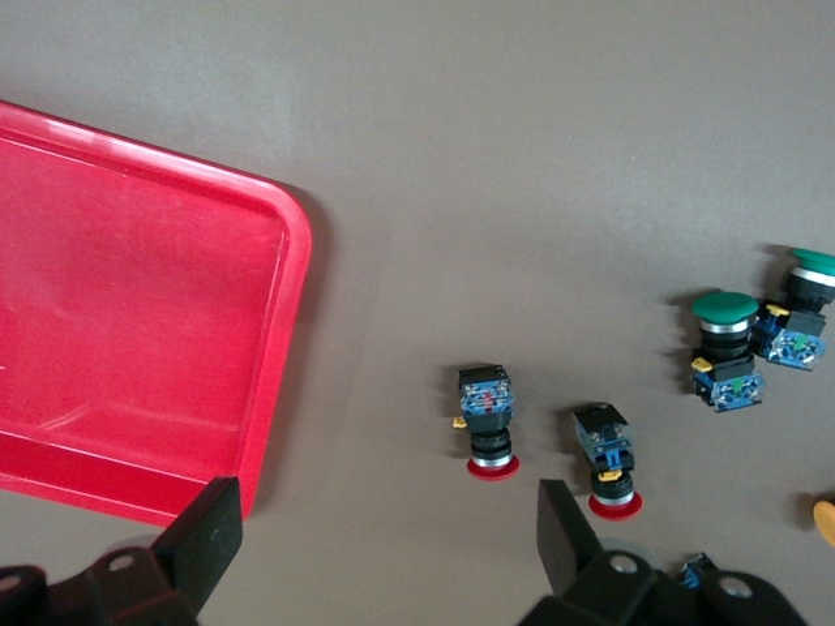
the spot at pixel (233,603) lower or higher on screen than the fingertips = lower
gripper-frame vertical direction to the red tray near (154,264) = up
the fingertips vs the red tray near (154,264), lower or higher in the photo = lower
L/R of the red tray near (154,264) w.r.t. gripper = left
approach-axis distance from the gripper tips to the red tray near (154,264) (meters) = 0.191
